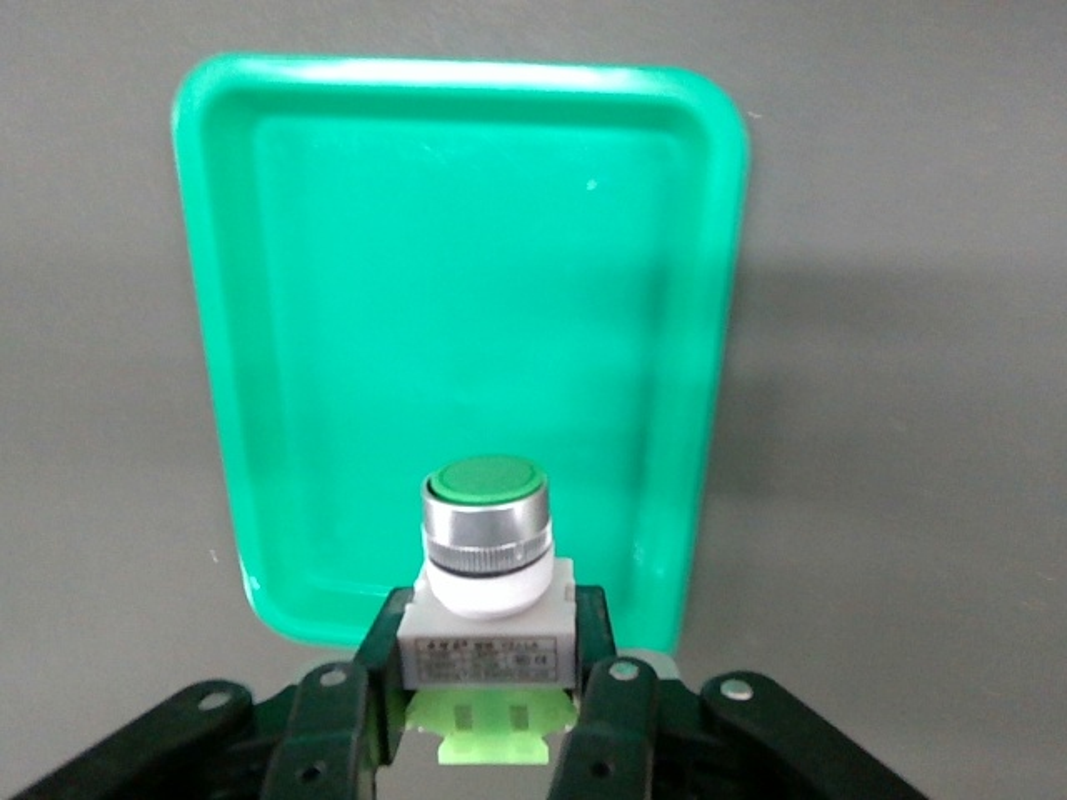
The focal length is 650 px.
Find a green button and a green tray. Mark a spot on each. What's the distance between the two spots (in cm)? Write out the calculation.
Green button: at (487, 479), depth ~ 13.9 cm
Green tray: at (457, 259), depth ~ 33.2 cm
Difference across the image ~ 9.6 cm
Depth difference = 33.2 - 13.9 = 19.3 cm
Total distance = sqrt(difference across the image**2 + depth difference**2) = sqrt(9.6**2 + 19.3**2) = 21.6 cm
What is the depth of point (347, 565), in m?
0.411
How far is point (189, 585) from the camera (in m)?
0.436
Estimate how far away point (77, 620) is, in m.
0.461
